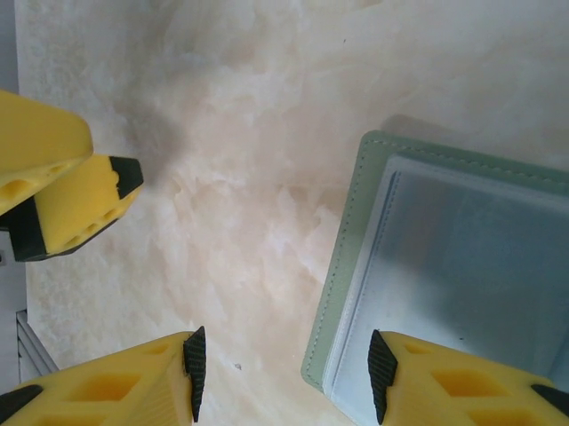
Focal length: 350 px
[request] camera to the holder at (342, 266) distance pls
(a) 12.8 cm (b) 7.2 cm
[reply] a
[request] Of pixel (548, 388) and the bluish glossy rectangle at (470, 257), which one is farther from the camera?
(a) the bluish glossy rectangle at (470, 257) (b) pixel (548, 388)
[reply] a
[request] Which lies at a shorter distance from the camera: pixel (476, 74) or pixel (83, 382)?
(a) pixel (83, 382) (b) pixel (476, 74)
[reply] a
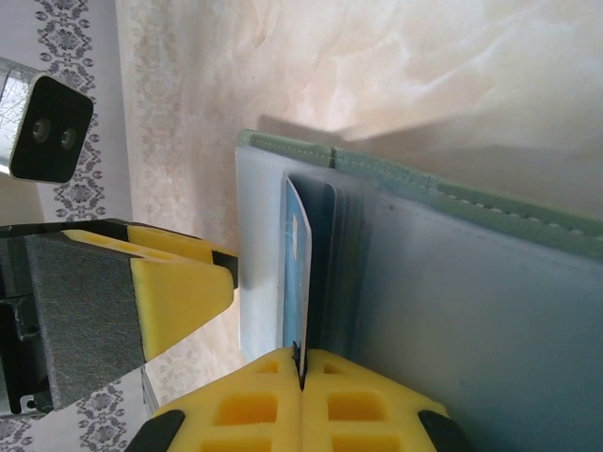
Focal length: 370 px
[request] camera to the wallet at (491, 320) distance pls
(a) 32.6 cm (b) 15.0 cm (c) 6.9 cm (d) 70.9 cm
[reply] c
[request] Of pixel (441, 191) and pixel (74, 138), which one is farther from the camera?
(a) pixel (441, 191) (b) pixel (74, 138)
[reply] b
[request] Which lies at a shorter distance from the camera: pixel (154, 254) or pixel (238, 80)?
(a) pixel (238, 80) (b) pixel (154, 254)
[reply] b
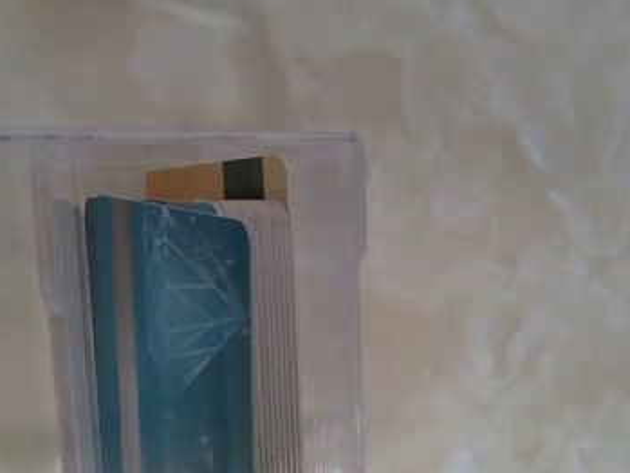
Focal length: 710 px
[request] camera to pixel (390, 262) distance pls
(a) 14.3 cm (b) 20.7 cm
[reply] b
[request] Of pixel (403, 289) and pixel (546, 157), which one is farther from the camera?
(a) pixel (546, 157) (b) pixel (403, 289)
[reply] a
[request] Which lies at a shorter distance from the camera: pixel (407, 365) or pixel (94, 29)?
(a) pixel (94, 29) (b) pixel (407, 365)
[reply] a
